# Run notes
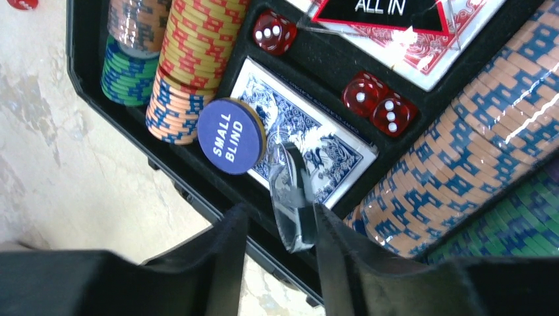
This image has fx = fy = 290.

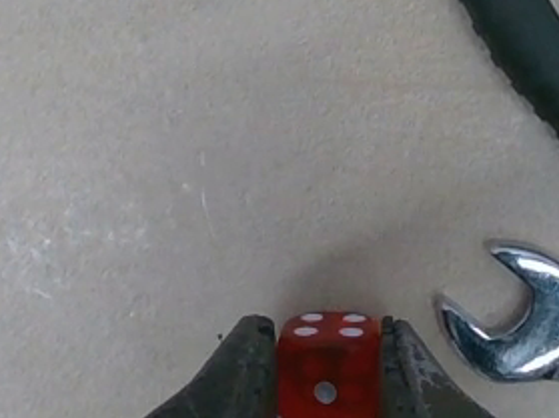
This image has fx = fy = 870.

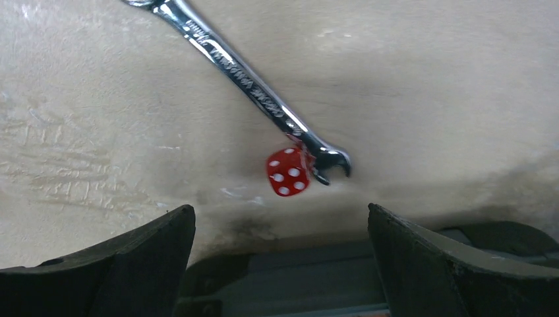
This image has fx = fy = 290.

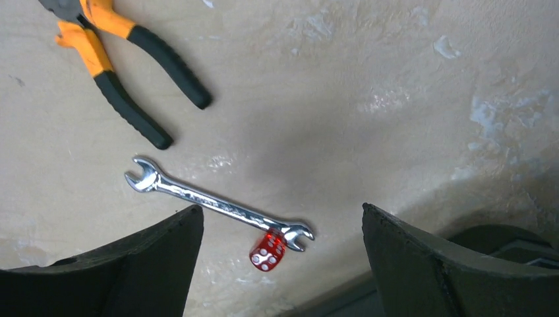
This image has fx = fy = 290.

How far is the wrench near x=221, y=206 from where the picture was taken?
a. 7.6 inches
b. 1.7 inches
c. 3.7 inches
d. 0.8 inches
a
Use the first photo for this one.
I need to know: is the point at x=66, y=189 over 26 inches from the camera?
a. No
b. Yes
a
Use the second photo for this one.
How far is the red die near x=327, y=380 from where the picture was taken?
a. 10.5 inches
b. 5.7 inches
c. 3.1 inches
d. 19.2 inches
b
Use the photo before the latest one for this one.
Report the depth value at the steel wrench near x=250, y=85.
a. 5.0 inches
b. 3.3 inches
a
